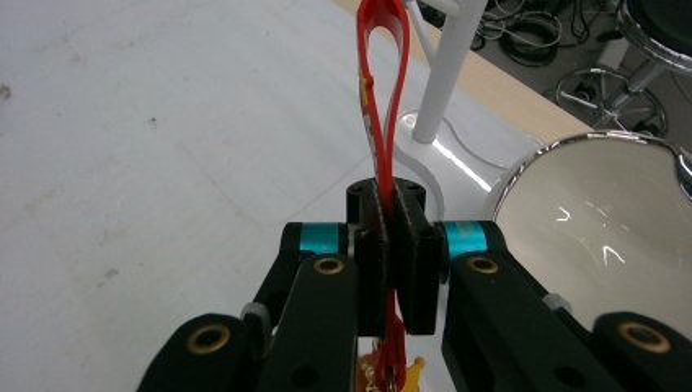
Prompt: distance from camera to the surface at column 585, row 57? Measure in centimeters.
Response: 134

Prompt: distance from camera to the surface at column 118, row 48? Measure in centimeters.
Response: 37

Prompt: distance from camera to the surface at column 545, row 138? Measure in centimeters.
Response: 35

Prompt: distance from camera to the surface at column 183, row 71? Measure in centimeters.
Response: 36

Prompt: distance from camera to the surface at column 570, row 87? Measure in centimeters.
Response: 120

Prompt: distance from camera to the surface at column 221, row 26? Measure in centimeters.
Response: 39

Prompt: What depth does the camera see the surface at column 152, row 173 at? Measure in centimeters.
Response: 30

